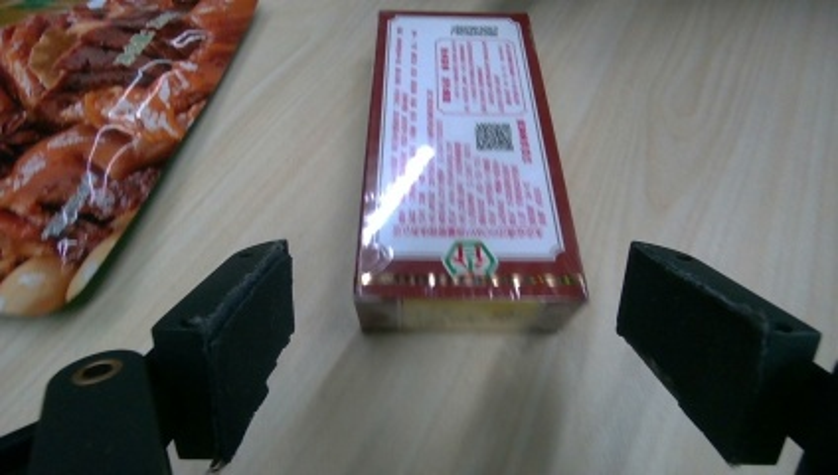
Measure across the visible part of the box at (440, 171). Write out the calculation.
Actual span: about 5.7 cm
Endpoints: (364, 171), (560, 171)
Apparent span = 560 - 364 = 196 px
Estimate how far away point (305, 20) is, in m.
0.198
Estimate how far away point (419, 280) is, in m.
0.107
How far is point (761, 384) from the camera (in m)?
0.062
